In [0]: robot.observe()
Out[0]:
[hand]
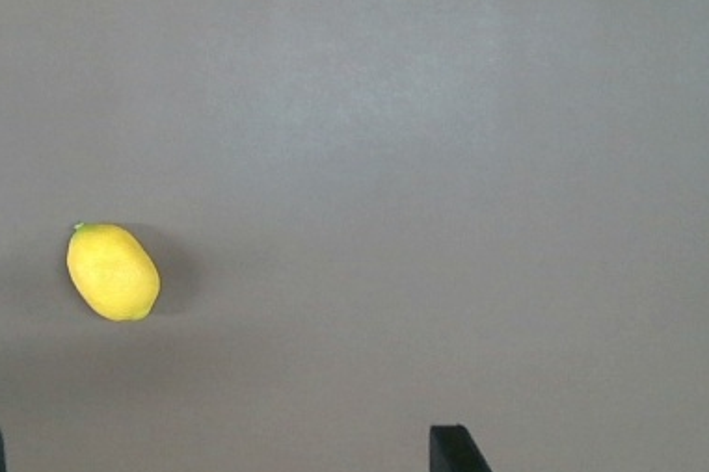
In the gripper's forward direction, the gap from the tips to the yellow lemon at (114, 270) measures 40.0 cm.
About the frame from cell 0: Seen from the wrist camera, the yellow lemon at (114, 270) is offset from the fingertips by 10.6 cm to the left.
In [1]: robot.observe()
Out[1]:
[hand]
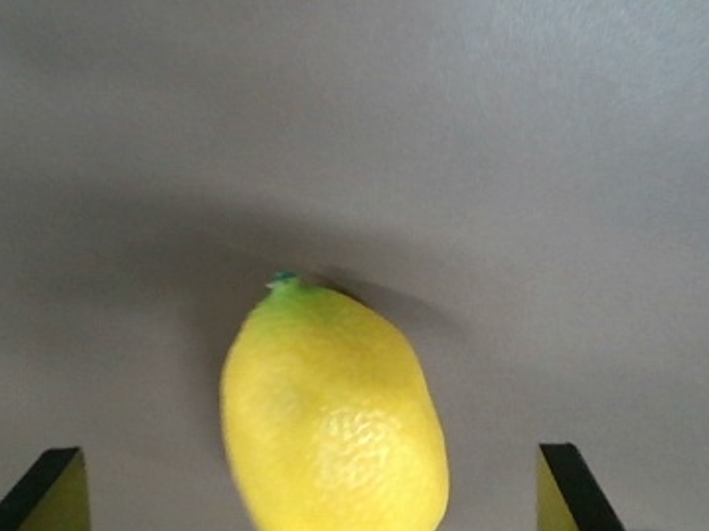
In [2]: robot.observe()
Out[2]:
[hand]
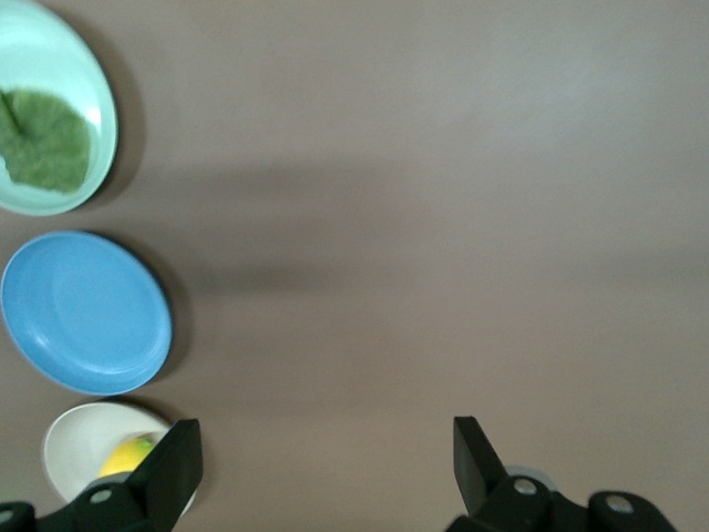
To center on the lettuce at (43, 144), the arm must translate left.
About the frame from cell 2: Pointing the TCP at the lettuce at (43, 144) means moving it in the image up.
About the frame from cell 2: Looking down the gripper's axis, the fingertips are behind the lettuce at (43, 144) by 29.1 cm.
